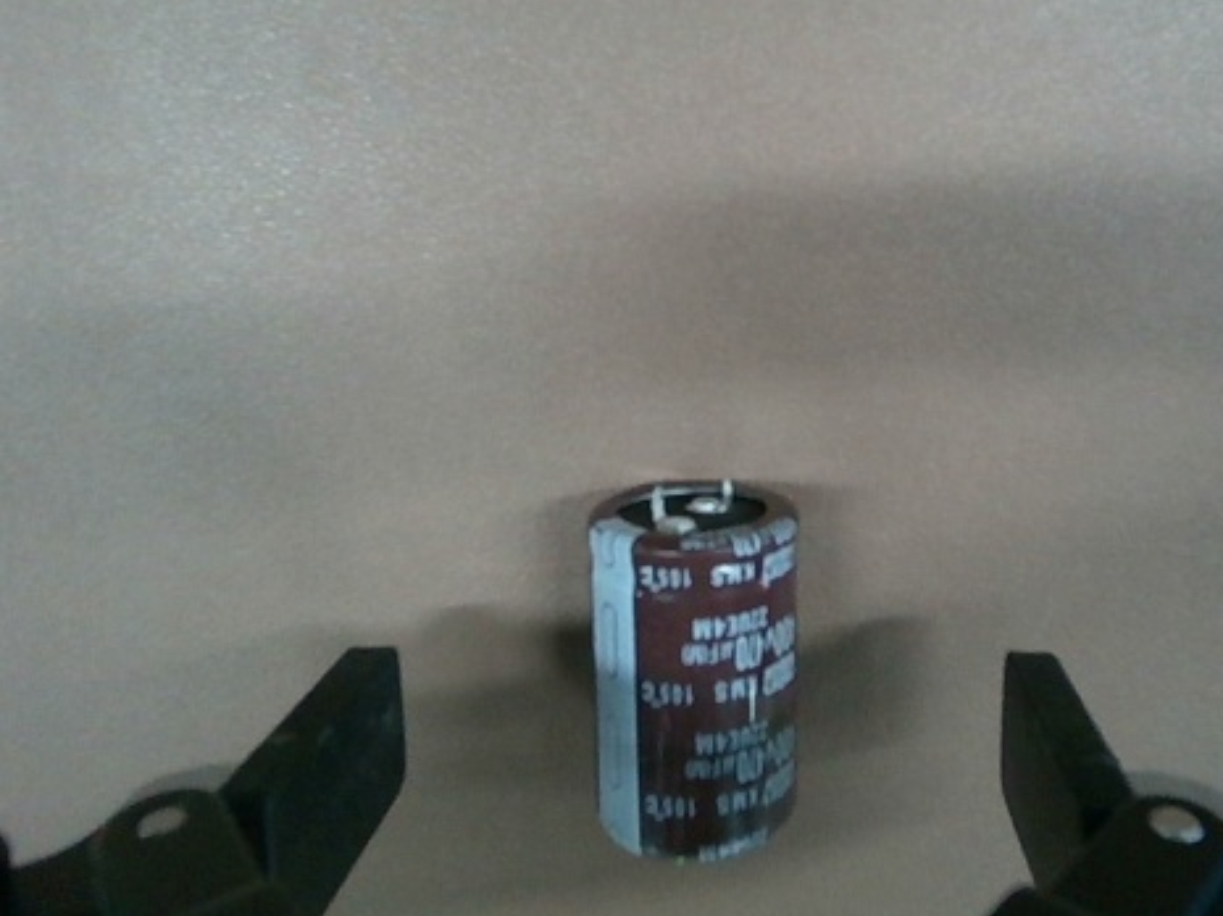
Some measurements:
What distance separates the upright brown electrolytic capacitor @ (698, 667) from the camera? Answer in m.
0.135 meters
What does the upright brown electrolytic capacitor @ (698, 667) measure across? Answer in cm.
2.9 centimeters
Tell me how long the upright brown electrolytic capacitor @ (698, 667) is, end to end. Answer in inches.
2.1 inches
